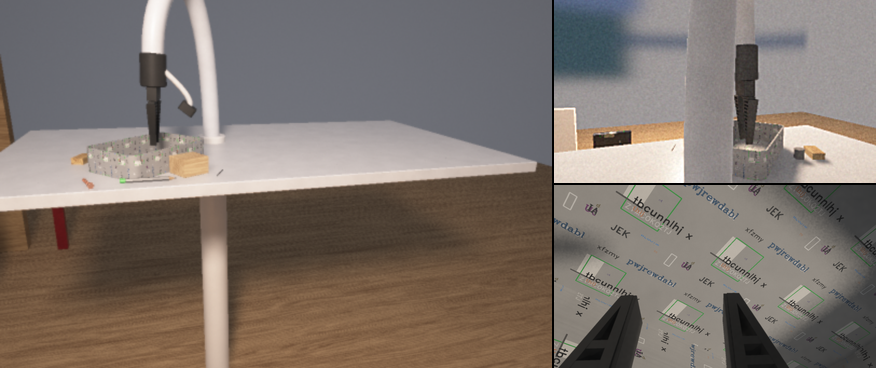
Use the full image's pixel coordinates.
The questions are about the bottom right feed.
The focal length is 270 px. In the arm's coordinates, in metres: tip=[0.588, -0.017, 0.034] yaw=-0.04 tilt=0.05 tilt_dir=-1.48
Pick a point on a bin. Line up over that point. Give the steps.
Bin: at (713, 253)
Spot straight below the gripper: (685, 250)
Gap right in the image ≈ 0.015 m
Gap up in the image ≈ -0.002 m
Image right, in the arm's axes = (cos(yaw), sin(yaw)) = (cos(-0.04), sin(-0.04)) = (0.999, -0.040)
Image up, in the arm's axes = (-sin(yaw), cos(yaw)) = (0.040, 0.999)
Move = gap right × image right + gap up × image up = 0.015 × (0.999, -0.040) + (-0.002) × (0.040, 0.999) = (0.015, -0.003) m
New position = tip + move = (0.588, -0.017) + (0.015, -0.003) = (0.603, -0.020) m
Length of the move = √(0.015² + (-0.003)²) = 0.015 m
Lined up to begin with (within 0.02 m)? 0.015 < 0.02, so yes
